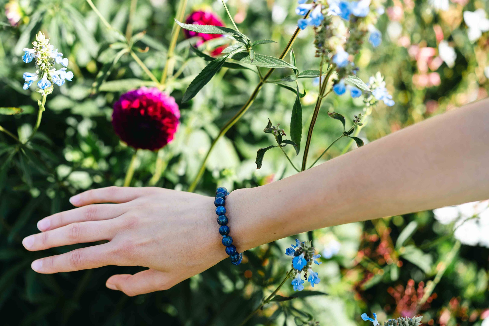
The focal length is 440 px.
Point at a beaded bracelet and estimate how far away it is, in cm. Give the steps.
Location: (225, 227)
Edge pixels: (217, 189), (235, 264)
Span in the image = sqrt((235 - 217)^2 + (264 - 189)^2) = 77 px
True span ≈ 6.5 cm
Depth = focal length * true span / span in the image = 440 * 6.5 / 77 = 37.1 cm
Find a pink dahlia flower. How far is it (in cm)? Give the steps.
Location: (145, 118)
Edge pixels: (112, 115), (179, 122)
Span in the image = sqrt((179 - 112)^2 + (122 - 115)^2) = 67 px
True span ≈ 7.1 cm
Depth = focal length * true span / span in the image = 440 * 7.1 / 67 = 46.6 cm
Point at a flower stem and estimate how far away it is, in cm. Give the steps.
Location: (242, 109)
Edge pixels: (188, 190), (308, 12)
Span in the image = sqrt((308 - 188)^2 + (190 - 12)^2) = 215 px
True span ≈ 20.7 cm
Depth = focal length * true span / span in the image = 440 * 20.7 / 215 = 42.4 cm
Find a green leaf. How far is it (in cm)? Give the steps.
Location: (297, 122)
Edge pixels: (296, 152), (297, 85)
Span in the image = sqrt((297 - 296)^2 + (152 - 85)^2) = 67 px
True span ≈ 5.7 cm
Depth = focal length * true span / span in the image = 440 * 5.7 / 67 = 37.4 cm
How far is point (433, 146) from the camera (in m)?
0.309
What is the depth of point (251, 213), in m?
0.367
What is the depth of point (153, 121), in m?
0.454
